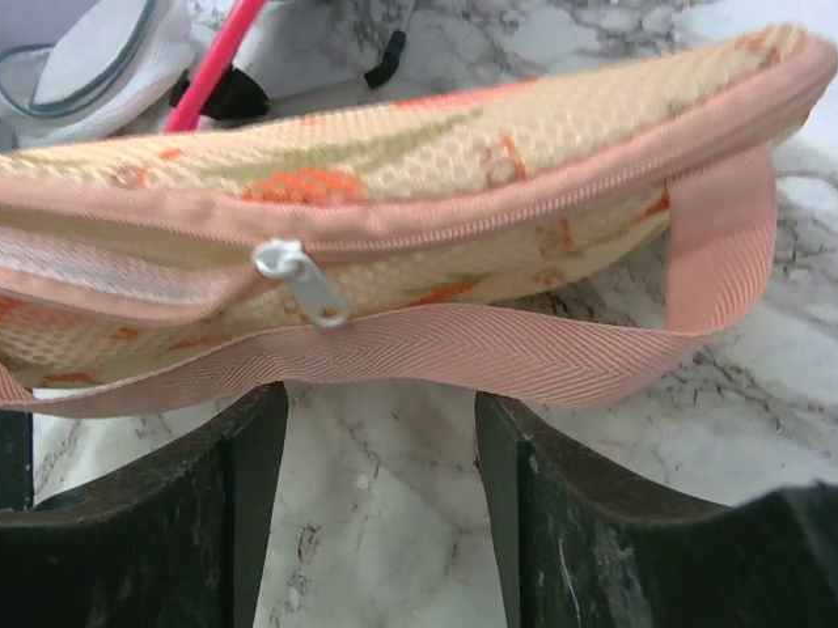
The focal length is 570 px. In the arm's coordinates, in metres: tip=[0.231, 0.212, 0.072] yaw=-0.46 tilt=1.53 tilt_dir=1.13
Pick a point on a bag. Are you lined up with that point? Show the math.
Bag: pixel (173, 268)
Going straight down, the gripper lands at: (377, 387)
Offset right in the image ≈ -0.021 m
Offset up in the image ≈ 0.003 m
Image right, in the arm's axes = (cos(yaw), sin(yaw)) = (cos(-0.46), sin(-0.46)) = (0.896, -0.444)
Image up, in the arm's axes = (-sin(yaw), cos(yaw)) = (0.444, 0.896)
Move = offset right × image right + offset up × image up = -0.021 × (0.896, -0.444) + 0.003 × (0.444, 0.896) = (-0.017, 0.012) m
Goal = tip + move = (0.231, 0.212) + (-0.017, 0.012) = (0.214, 0.224) m
Distance to move = √((-0.017)² + 0.012²) = 0.021 m
Lined up (within 0.02 m)? 0.021 ≥ 0.02, so no
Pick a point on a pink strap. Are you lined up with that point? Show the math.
Pink strap: pixel (498, 349)
Going straight down, the gripper lands at: (377, 387)
Offset right in the image ≈ 0.034 m
Offset up in the image ≈ -0.006 m (as if seen from straight overhead; perspective puts the point's pixel above the landing spot)
Image right, in the arm's axes = (cos(yaw), sin(yaw)) = (cos(-0.46), sin(-0.46)) = (0.896, -0.444)
Image up, in the arm's axes = (-sin(yaw), cos(yaw)) = (0.444, 0.896)
Move = offset right × image right + offset up × image up = 0.034 × (0.896, -0.444) + (-0.006) × (0.444, 0.896) = (0.028, -0.020) m
Goal = tip + move = (0.231, 0.212) + (0.028, -0.020) = (0.259, 0.192) m
Distance to move = √(0.028² + (-0.020)²) = 0.034 m
Lined up (within 0.02 m)? 0.034 ≥ 0.02, so no
